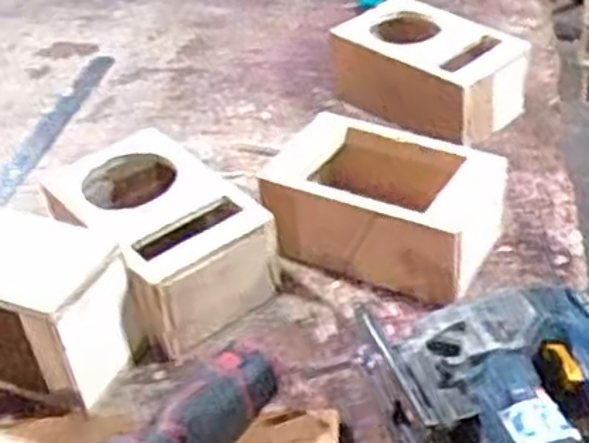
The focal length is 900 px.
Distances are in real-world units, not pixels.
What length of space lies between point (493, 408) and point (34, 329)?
0.334 meters

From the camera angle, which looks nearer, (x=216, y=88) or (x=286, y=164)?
(x=286, y=164)

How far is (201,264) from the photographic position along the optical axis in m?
0.727

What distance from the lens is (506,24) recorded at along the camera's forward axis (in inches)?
44.77

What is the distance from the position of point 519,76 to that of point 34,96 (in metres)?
0.589

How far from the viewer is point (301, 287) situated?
2.633ft

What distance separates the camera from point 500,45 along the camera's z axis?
2.990 feet

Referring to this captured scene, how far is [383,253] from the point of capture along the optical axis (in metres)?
0.766

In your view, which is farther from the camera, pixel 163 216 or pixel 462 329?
pixel 163 216

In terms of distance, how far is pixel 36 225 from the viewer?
0.738 meters

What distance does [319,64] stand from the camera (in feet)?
3.612

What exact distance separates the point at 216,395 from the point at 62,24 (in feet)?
2.503

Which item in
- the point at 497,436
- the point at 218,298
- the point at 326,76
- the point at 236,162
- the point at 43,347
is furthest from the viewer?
the point at 326,76

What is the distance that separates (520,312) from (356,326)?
150 millimetres

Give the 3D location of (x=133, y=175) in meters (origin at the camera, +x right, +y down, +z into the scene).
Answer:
(-0.151, -0.044, 0.864)

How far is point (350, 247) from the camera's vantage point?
0.785 metres

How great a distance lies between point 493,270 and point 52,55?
2.243 feet

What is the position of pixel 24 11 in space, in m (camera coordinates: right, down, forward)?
(-0.373, -0.292, 1.280)

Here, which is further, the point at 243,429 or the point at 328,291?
the point at 328,291

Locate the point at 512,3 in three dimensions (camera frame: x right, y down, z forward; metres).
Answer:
(0.287, -0.289, 1.162)

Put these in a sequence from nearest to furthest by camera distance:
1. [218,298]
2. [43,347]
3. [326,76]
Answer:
[43,347] → [218,298] → [326,76]

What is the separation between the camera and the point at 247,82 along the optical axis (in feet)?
3.540

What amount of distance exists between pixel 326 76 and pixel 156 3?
335 millimetres
